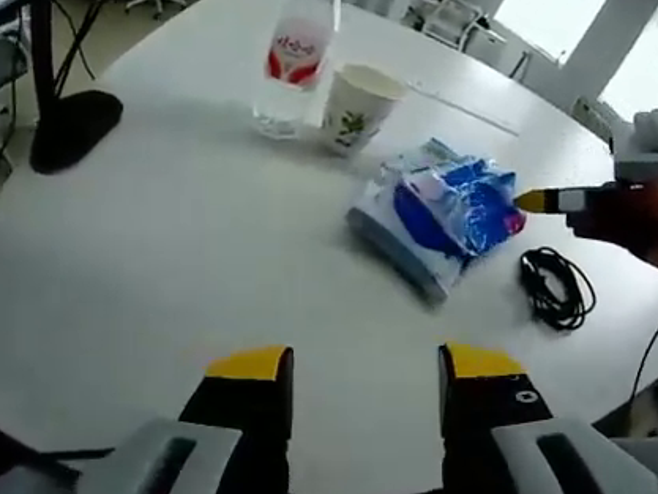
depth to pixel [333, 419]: 17.7 cm
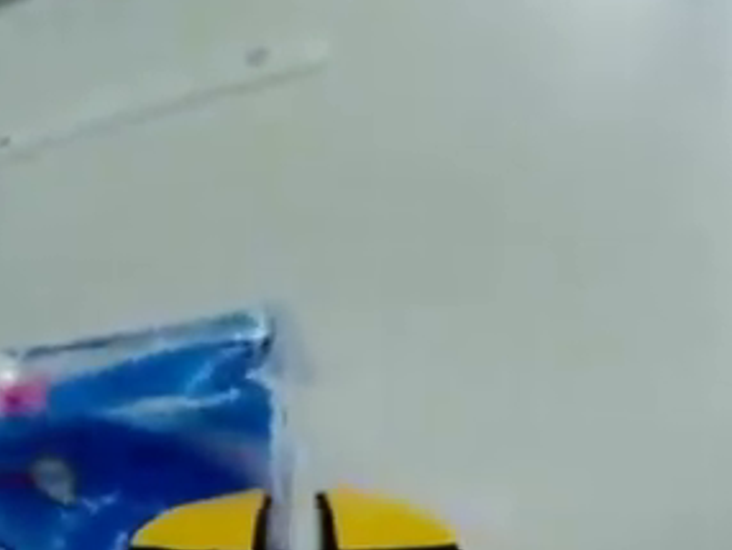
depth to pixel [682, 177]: 21.0 cm
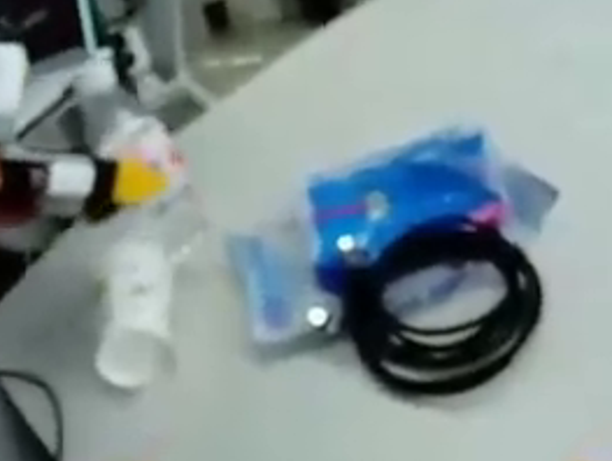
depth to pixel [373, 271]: 28.4 cm
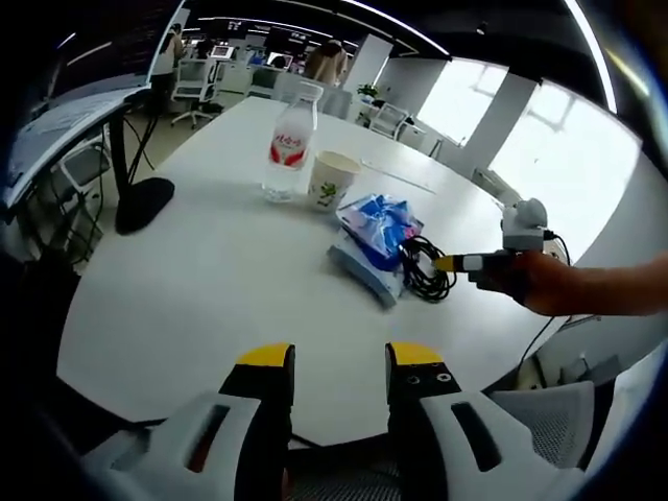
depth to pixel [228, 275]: 20.1 cm
